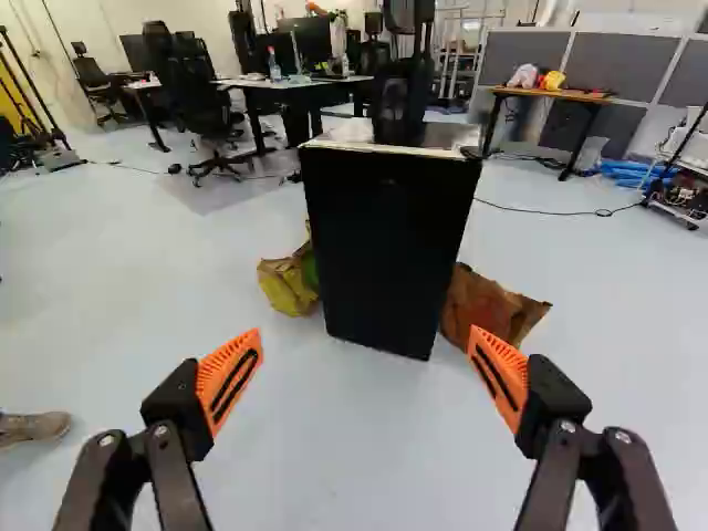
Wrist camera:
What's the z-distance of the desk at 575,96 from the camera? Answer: 7.1 ft
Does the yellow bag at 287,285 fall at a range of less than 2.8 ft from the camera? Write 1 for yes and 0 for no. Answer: 0
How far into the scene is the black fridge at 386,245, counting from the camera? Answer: 2.6 ft
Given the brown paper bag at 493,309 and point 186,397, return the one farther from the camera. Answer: the brown paper bag at 493,309
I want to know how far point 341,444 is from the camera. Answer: 2.8 ft
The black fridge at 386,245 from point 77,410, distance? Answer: 4.2 ft
